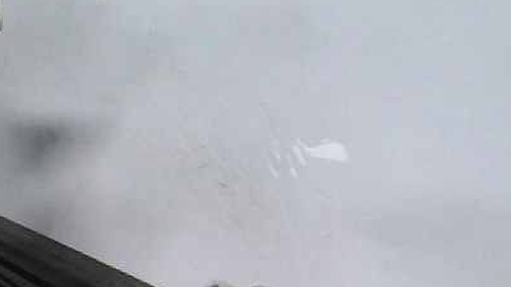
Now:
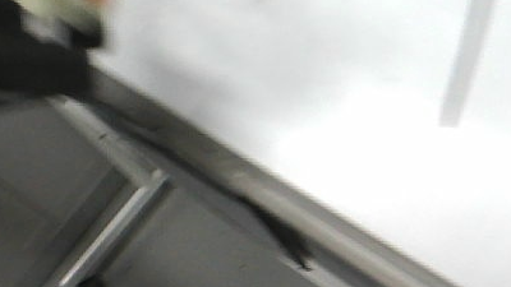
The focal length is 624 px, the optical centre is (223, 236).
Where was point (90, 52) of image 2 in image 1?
moved
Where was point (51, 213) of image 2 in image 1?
out of view
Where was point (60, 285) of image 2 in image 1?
out of view
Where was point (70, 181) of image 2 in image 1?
out of view
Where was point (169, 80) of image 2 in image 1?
[135, 256]
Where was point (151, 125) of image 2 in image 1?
out of view
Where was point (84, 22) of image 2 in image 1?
moved
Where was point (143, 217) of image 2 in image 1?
out of view
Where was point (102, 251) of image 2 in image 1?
out of view
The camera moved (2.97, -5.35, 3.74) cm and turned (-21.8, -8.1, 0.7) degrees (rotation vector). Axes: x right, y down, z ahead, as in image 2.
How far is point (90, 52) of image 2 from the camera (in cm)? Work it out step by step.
Match in image 1: it moved, so can't triangulate
Depth ≈ 21.7 cm
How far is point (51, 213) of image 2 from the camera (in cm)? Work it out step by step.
Match in image 1: out of view, so can't triangulate
Depth ≈ 137.5 cm
